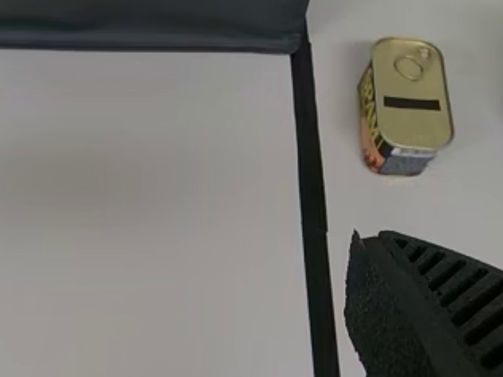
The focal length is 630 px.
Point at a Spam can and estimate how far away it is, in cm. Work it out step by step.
Pixel: (405, 96)
Edges: (402, 39), (408, 176)
Span in pixels = √((408 − 402)² + (176 − 39)²) = 137 px
Actual span ≈ 11.0 cm
Distance = focal length × actual span / span in pixels = 630 × 11.0 / 137 = 50.6 cm
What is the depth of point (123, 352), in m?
0.43
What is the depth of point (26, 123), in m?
0.51
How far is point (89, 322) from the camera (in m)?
0.44
